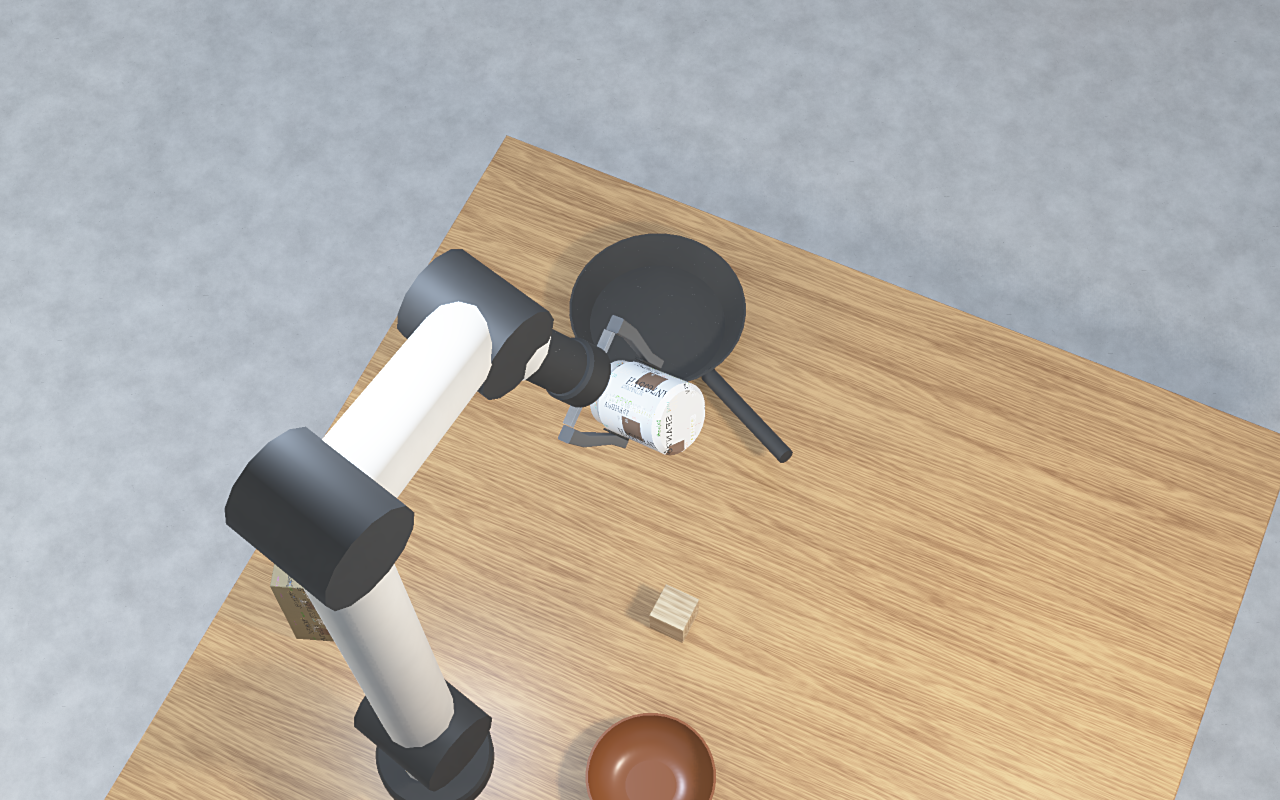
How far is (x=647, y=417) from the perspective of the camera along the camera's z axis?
2.044 metres

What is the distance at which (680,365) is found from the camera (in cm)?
251.0

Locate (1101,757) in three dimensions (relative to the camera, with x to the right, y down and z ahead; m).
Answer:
(0.564, 0.437, 2.260)

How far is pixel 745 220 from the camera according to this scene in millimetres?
3472

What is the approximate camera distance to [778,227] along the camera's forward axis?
346.4 centimetres

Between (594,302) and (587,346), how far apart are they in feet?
1.894

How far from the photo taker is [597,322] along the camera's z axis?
2.542 m

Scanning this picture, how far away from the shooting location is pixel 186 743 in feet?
7.473

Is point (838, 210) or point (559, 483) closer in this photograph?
point (559, 483)

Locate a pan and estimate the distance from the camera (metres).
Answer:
[670,313], 2.547 metres

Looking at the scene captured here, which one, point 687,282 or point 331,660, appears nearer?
point 331,660

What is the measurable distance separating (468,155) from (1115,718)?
1782mm

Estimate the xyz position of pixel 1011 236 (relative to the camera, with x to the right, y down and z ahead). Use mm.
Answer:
(693, -305, 3450)

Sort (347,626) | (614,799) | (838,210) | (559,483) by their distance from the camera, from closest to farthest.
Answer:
(347,626) → (614,799) → (559,483) → (838,210)

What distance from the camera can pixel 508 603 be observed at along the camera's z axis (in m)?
2.358

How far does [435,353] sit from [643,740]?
2.371 feet

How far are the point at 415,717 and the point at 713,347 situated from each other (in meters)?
0.762

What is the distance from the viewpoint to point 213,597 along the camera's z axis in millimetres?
3134

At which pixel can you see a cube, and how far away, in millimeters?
(674, 613), 2301 millimeters
